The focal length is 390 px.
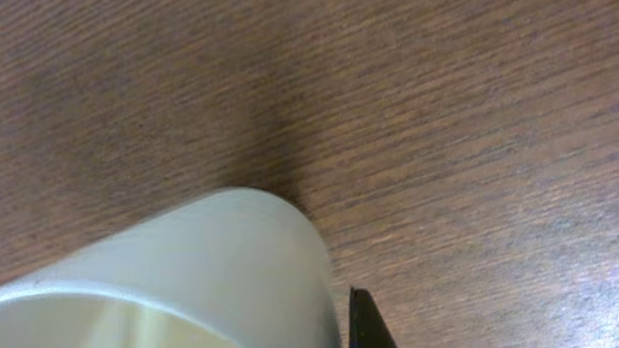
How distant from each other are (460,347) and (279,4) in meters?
0.133

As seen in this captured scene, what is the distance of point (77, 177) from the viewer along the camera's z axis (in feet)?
0.518

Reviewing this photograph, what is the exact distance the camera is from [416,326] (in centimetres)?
13.6

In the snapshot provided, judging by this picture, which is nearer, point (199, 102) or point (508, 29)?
point (508, 29)

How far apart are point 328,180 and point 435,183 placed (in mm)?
36

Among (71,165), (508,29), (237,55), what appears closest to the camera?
(508,29)

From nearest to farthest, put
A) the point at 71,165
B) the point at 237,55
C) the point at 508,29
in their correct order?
the point at 508,29, the point at 237,55, the point at 71,165

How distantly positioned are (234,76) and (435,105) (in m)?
0.069

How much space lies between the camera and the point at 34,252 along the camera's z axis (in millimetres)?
168

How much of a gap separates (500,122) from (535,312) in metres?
0.064

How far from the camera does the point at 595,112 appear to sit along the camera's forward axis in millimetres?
114

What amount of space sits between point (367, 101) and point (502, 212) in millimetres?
57

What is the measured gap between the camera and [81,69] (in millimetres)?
151

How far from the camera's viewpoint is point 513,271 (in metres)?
0.126

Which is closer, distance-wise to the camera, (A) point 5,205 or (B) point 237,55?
(B) point 237,55

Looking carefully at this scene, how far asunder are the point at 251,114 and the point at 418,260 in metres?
0.077

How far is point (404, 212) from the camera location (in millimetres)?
131

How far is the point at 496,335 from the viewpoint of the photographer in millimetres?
130

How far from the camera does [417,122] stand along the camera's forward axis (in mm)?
126

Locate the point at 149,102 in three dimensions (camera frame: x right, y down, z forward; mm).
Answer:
(-59, -26, 146)

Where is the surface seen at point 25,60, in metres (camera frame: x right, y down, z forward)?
(-0.111, -0.044, 0.156)

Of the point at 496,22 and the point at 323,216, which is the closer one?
the point at 496,22

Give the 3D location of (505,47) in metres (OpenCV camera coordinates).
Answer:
(0.060, -0.039, 0.117)
